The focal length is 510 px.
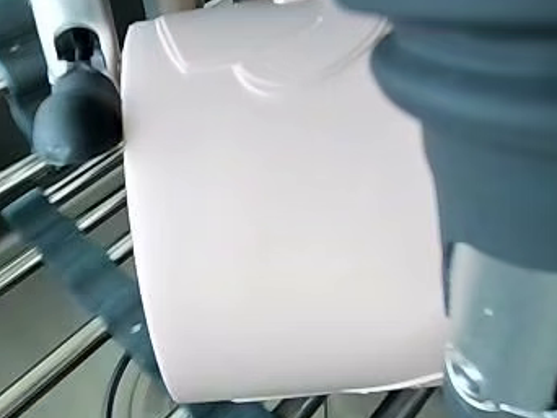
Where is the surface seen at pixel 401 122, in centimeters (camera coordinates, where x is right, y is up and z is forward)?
(2.0, 1.4, 8.2)

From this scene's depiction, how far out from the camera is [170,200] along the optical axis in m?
0.082

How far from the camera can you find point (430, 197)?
0.264 feet

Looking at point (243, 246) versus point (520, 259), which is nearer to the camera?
point (520, 259)

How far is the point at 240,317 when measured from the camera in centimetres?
8.5

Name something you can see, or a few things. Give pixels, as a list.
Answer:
- cup [277,230]

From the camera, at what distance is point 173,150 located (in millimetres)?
82

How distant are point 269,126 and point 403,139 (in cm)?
2.1

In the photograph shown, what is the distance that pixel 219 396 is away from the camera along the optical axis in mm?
96

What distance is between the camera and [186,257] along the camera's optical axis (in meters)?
0.082

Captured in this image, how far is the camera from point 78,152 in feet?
0.275

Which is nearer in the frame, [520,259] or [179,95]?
[520,259]

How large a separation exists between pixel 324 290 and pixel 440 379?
0.103 ft

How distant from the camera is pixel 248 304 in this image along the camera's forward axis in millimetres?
84

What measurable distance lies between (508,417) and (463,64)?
5.1 cm

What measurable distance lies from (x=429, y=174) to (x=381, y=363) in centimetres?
3.4

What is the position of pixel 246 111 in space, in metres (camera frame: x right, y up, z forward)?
(-0.005, 0.016, 0.083)
